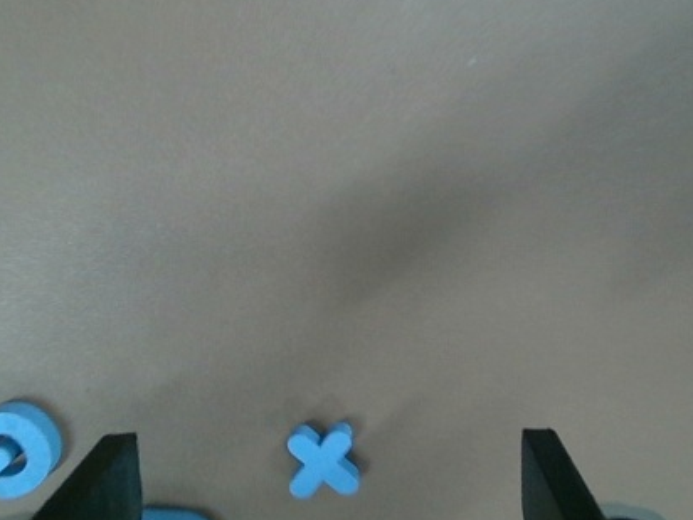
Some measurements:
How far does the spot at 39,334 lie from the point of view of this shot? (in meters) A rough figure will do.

Depth: 0.24 m.

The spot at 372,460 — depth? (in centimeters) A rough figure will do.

About 24 cm.

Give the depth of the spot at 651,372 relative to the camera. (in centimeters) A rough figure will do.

Its depth is about 23 cm.

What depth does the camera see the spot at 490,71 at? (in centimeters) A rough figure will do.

21 cm or so.

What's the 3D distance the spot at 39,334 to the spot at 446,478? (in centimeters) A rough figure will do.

Approximately 15 cm.

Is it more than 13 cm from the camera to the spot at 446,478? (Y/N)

Y.

